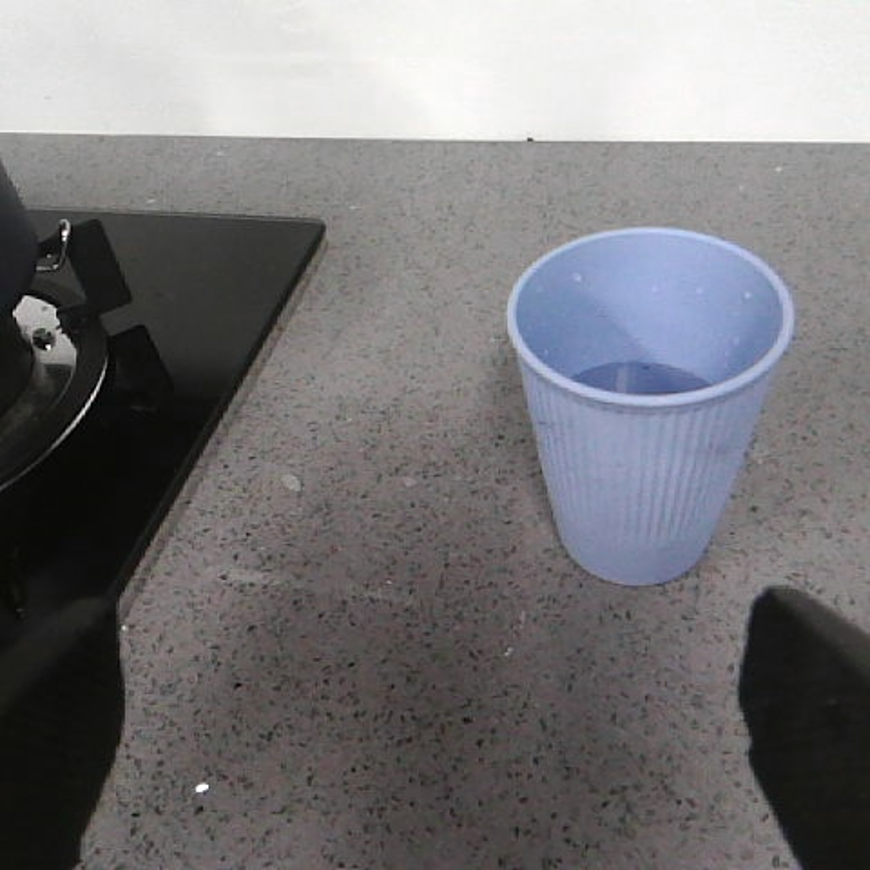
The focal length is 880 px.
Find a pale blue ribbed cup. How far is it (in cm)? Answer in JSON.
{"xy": [649, 334], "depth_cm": 30.1}
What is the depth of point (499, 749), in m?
0.28
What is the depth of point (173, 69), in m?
0.58
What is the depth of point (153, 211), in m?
0.54
